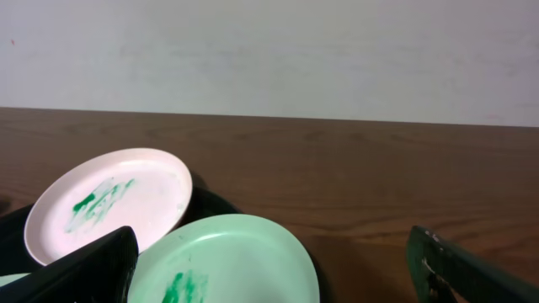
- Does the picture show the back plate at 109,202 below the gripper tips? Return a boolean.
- false
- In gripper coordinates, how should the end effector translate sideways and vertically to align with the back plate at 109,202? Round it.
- 0.20m to the left, then 0.13m down
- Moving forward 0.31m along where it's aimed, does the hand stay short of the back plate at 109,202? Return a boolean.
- false
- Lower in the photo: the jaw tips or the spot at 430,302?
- the spot at 430,302
